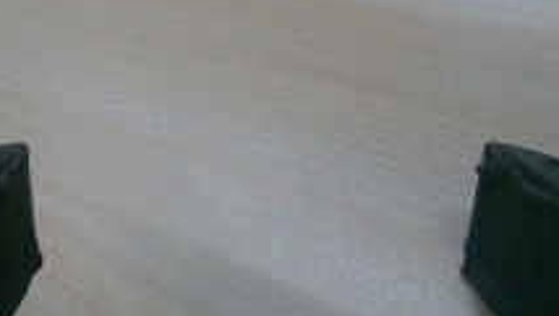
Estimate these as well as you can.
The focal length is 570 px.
The z-distance from the camera to pixel (338, 267) is 4.5 in.
Looking through the camera, pixel (178, 215) is about 5.1 in away.
Taking depth into account, pixel (202, 236) and pixel (92, 285) are 1.1 in apart.
Pixel (178, 215) and pixel (338, 267) sit about 1.5 in from each other.
Of the two, pixel (202, 236) and pixel (534, 202), the one nearest the camera is pixel (534, 202).
Between pixel (544, 210) and pixel (74, 118), the distance is 4.7 in.
Measured from the camera, pixel (92, 285) is 4.9 in away.
Pixel (544, 210) appears at a camera distance of 2.9 in.
